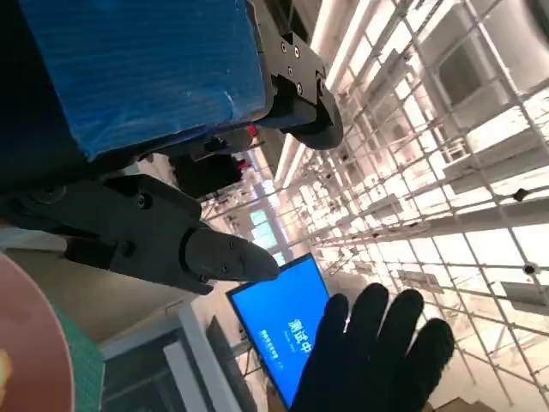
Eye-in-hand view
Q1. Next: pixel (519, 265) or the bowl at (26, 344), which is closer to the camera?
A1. bowl at (26, 344)

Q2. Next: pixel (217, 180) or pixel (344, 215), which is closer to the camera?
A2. pixel (217, 180)

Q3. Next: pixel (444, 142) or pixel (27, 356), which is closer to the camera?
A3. pixel (27, 356)

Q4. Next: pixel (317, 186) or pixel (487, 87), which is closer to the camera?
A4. pixel (487, 87)

